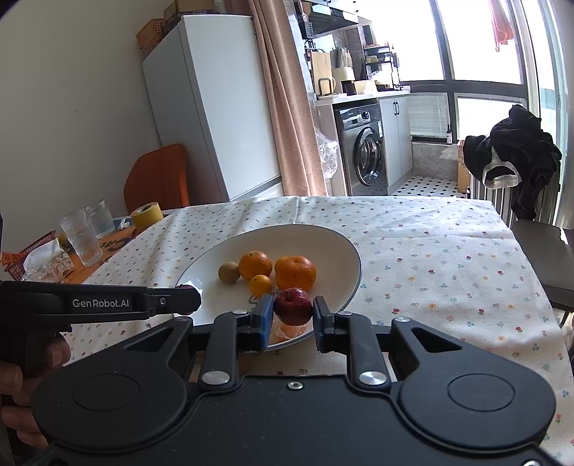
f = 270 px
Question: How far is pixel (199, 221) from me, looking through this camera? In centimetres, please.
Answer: 55.8

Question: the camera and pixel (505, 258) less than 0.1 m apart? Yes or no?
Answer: No

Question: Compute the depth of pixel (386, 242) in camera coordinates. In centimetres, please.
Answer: 34.9

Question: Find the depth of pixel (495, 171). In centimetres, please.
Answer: 83.4

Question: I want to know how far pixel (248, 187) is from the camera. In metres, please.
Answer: 1.185

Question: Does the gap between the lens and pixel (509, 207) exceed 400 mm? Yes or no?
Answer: Yes

